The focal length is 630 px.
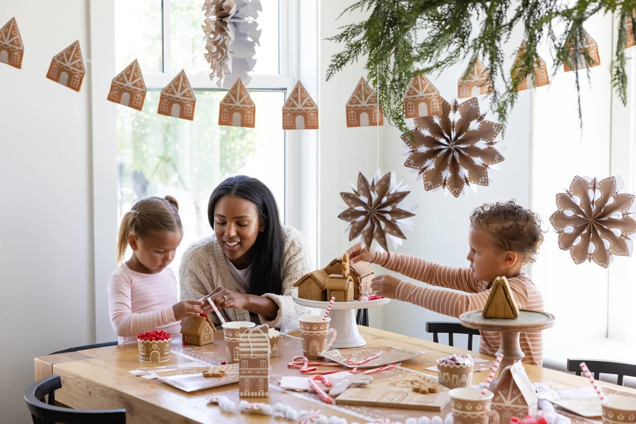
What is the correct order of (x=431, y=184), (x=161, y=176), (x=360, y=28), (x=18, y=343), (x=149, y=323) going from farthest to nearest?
(x=161, y=176) > (x=18, y=343) > (x=149, y=323) > (x=431, y=184) > (x=360, y=28)

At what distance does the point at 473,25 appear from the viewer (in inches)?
106

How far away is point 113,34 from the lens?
8.48 feet

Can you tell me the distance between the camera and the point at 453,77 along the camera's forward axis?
2918 mm

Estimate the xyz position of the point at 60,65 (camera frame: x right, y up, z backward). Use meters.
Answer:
(-0.72, 0.41, -1.76)

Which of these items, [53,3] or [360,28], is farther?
[53,3]

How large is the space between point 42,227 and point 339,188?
55.9 inches

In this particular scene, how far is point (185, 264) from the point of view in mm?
2395

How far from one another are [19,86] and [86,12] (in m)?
0.42

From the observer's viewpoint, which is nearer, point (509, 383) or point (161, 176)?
point (509, 383)

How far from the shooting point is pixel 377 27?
1.23 metres

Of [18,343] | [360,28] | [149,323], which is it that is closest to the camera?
[360,28]

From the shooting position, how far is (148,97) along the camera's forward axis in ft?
9.44

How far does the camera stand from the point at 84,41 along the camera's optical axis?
2531 millimetres

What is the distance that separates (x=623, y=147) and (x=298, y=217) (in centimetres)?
158

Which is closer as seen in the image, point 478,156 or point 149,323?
point 478,156

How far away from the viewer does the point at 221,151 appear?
315cm

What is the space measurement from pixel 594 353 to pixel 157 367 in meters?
1.76

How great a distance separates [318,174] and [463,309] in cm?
157

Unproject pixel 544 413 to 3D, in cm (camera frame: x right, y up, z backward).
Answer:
(46, -41, -129)

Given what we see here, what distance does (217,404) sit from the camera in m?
1.38

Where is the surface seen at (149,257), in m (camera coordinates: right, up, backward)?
(-0.60, -0.16, -2.23)

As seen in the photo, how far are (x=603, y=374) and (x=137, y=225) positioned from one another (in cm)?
185
